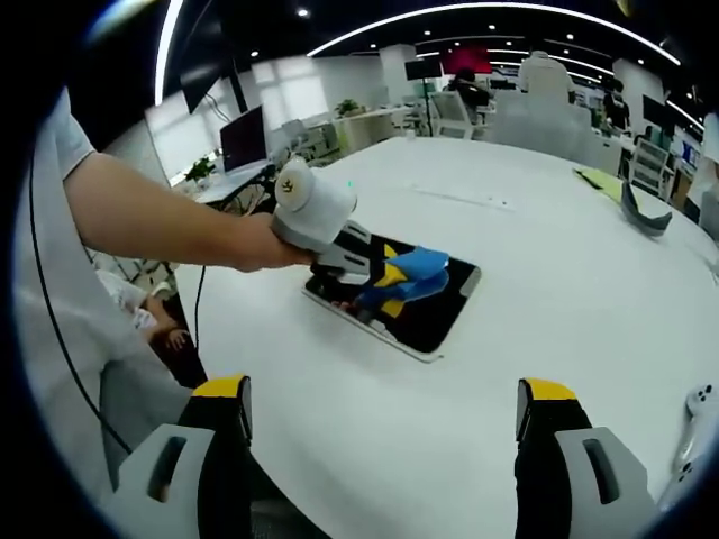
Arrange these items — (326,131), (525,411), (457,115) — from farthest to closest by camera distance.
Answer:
(326,131) > (457,115) > (525,411)

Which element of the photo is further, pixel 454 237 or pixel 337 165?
pixel 337 165

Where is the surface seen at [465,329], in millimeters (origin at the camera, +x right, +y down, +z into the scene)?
(106, 64, 254)

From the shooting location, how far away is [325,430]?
19.6 cm

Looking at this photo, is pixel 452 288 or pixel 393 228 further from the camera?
pixel 393 228

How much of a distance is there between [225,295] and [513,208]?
0.61 m

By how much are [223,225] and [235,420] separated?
0.18 meters

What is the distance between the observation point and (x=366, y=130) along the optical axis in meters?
3.99

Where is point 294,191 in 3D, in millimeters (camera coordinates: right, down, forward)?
(-62, -65, 171)

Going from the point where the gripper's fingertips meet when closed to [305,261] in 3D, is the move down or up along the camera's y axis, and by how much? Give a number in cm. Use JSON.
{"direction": "up", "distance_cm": 6.9}

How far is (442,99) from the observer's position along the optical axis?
5.424 ft

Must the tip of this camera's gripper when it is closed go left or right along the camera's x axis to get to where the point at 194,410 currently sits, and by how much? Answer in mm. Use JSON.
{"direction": "left", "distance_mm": 82}

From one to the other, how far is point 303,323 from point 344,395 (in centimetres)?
12.2

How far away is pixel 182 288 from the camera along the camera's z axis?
0.46 m

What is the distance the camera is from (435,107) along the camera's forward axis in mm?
1850

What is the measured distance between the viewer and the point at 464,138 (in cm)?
182.5

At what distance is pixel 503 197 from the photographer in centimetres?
46.3

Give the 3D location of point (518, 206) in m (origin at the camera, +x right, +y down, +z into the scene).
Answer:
(0.313, -0.148, 0.428)

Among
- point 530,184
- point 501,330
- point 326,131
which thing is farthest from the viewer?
point 326,131

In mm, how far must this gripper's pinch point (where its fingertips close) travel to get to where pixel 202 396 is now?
101

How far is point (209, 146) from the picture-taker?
313.4cm

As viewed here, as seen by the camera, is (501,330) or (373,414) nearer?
(373,414)

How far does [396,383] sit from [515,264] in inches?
9.61

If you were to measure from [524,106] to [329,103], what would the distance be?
16.621 feet

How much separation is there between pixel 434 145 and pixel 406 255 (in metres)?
0.82

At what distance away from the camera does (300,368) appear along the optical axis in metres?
0.26

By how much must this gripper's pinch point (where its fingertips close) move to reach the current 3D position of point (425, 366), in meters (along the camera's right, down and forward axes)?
(0.043, 0.042, 0.105)
